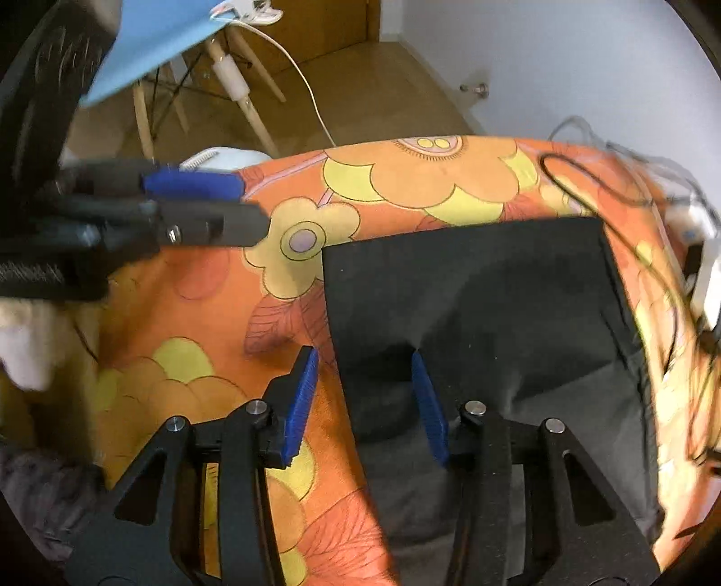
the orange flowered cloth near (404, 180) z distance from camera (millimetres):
174
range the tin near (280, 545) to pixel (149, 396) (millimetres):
Not visible
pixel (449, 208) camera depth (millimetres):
164
